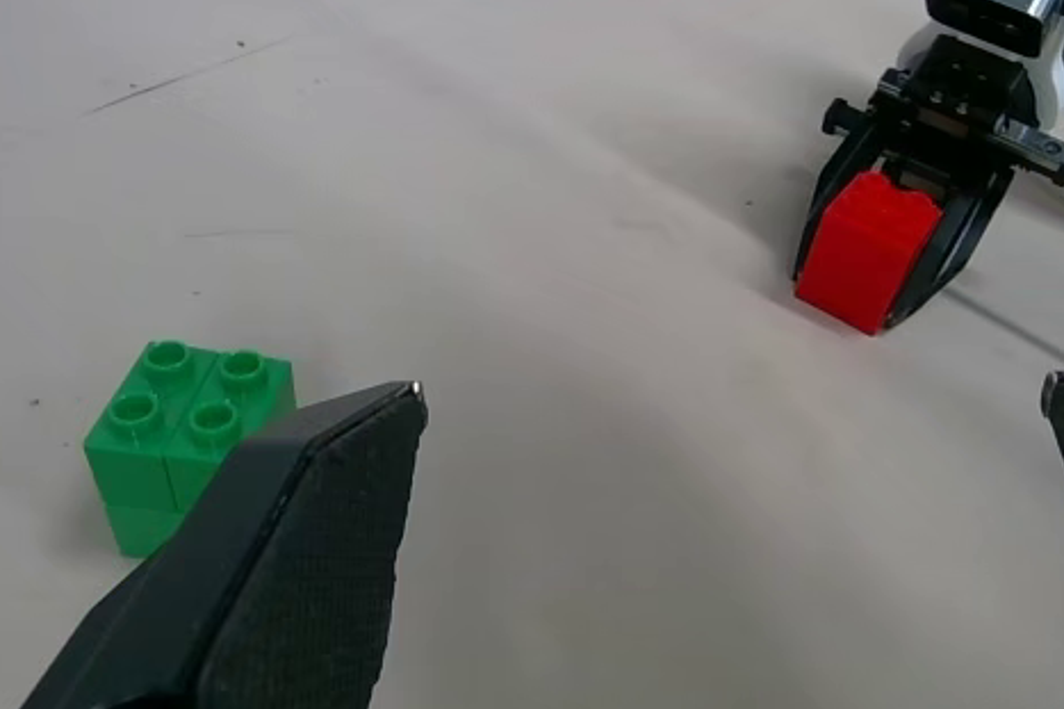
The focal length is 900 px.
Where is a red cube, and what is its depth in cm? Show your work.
Pixel: (869, 251)
Edge pixels: (830, 313), (896, 188)
Apparent size = sqrt((896 - 830)^2 + (313 - 188)^2) = 141 px
Real size ≈ 4.7 cm
Depth = focal length * real size / apparent size = 900 * 4.7 / 141 = 30.0 cm
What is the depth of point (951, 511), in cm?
25.3
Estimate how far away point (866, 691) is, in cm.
20.7
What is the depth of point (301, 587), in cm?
6.9
